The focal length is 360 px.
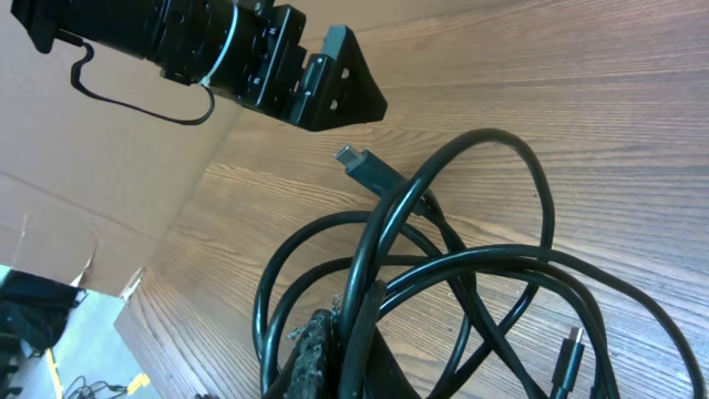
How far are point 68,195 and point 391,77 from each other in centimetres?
68.1

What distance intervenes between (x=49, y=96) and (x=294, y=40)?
0.71m

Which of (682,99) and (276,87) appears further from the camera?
(682,99)

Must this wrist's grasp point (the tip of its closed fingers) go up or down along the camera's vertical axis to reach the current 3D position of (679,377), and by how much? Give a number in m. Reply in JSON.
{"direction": "down", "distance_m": 0.104}

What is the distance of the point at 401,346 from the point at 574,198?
9.77 inches

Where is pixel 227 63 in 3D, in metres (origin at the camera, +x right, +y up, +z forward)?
(-0.076, 0.082, 0.219)

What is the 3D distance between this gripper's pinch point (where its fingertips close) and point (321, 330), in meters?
0.02

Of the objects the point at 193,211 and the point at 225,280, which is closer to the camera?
the point at 225,280

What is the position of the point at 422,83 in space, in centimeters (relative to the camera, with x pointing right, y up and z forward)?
(11.8, 18.9, 59.5)

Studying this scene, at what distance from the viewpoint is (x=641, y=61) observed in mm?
408

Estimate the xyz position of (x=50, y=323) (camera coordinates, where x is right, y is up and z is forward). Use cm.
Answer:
(-258.1, -107.3, 305.1)

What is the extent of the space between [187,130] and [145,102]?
10.7cm

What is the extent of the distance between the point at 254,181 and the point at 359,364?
2.324ft

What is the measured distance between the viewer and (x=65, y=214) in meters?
0.72

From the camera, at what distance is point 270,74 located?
21.9 cm

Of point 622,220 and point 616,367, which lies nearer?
point 616,367

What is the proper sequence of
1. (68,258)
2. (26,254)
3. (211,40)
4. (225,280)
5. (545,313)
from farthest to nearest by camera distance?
(68,258) > (26,254) > (225,280) > (545,313) > (211,40)

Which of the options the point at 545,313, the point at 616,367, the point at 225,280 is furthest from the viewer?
the point at 225,280

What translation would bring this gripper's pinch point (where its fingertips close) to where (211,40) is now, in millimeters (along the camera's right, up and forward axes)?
(-82, 127, 114)

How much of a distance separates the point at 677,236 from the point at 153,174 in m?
0.90

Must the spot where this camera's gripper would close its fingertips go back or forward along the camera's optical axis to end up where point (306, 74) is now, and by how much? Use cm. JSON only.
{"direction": "forward", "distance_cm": 13.1}

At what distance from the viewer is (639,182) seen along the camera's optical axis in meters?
0.35

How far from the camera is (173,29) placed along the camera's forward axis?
197 millimetres

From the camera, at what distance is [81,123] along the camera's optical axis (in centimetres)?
71.3

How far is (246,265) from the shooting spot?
632 millimetres

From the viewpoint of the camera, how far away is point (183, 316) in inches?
26.28

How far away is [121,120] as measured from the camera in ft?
2.49
